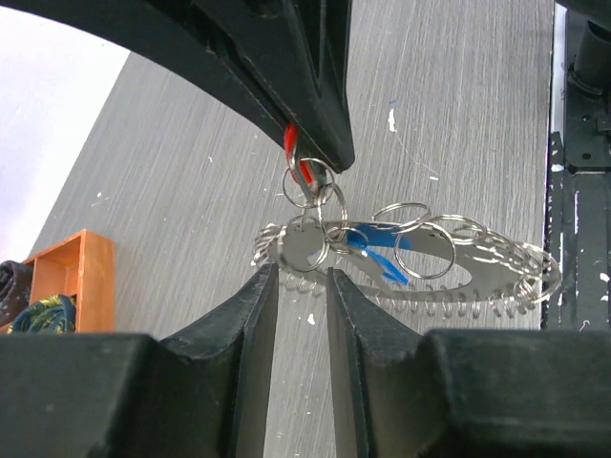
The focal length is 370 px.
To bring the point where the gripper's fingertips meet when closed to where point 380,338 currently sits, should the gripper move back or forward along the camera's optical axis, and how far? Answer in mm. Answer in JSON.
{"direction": "back", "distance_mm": 73}

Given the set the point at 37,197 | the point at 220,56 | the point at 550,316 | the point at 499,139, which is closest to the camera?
the point at 220,56

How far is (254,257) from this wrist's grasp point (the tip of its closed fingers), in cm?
27.7

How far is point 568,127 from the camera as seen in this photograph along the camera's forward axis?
0.334 meters

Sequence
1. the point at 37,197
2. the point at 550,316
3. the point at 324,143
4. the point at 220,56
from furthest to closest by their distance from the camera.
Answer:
the point at 37,197
the point at 550,316
the point at 324,143
the point at 220,56

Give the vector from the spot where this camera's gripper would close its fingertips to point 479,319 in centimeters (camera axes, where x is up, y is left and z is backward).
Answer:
(-5.6, -14.6, -15.8)

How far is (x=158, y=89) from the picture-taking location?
25.23 inches

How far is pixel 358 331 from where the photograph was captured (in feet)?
0.266

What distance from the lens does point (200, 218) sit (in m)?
0.479

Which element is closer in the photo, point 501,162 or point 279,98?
point 279,98

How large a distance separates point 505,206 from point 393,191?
0.104 meters

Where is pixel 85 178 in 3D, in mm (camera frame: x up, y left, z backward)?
(87, 368, -621)

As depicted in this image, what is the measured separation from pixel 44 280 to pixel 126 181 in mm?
177

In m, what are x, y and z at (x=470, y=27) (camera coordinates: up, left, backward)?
(0.236, -0.191, -0.429)

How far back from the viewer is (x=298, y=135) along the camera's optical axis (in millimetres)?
121

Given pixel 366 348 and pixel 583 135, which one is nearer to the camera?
pixel 366 348

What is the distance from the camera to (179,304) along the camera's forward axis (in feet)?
1.438

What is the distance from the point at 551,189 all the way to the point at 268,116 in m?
0.308

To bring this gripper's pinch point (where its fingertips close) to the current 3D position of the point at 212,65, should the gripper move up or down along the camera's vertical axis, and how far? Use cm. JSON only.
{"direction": "up", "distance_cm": 6.0}

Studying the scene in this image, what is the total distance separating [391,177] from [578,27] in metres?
0.235

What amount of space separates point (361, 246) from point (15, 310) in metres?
0.509

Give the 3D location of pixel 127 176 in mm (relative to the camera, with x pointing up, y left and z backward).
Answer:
(83, 276, -576)

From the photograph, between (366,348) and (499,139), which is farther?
(499,139)

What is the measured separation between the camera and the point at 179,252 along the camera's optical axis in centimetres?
47.1

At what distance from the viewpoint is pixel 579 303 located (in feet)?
0.931

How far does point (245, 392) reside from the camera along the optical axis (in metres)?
0.074

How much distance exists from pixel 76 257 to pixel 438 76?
53.2cm
